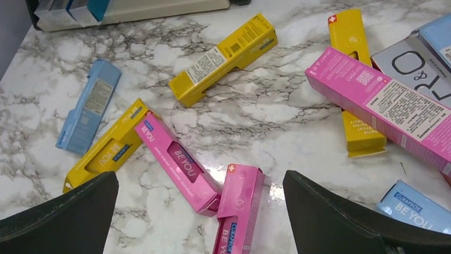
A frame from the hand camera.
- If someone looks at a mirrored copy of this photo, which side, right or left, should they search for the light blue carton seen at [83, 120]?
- right
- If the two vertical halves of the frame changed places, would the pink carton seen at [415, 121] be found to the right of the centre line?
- no
